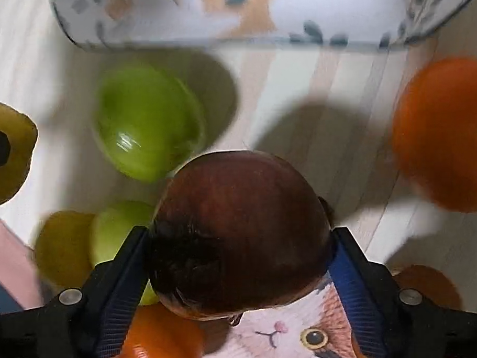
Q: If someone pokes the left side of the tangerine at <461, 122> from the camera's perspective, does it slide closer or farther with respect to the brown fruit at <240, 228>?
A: Farther
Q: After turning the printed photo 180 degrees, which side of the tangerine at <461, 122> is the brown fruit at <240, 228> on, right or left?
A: Right
